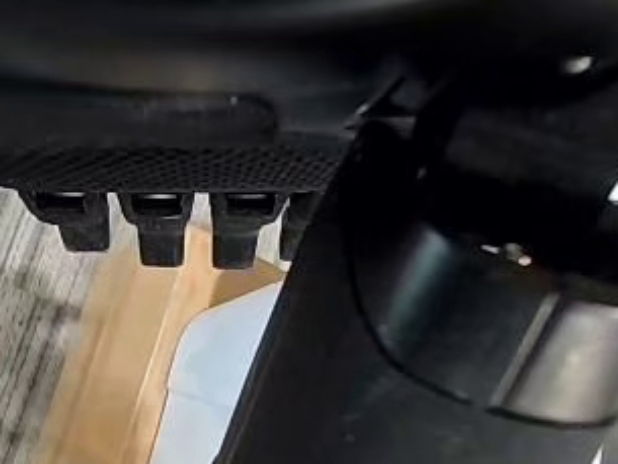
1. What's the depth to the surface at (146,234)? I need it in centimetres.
The surface at (146,234) sits about 16.9 centimetres away.
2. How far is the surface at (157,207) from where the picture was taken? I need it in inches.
Its depth is about 6.1 inches.
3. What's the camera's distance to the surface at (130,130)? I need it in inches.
Maybe 2.6 inches.
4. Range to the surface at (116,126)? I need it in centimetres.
It's roughly 6.4 centimetres from the lens.
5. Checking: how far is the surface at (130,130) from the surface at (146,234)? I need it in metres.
approx 0.108 metres
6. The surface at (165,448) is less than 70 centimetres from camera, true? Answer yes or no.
yes
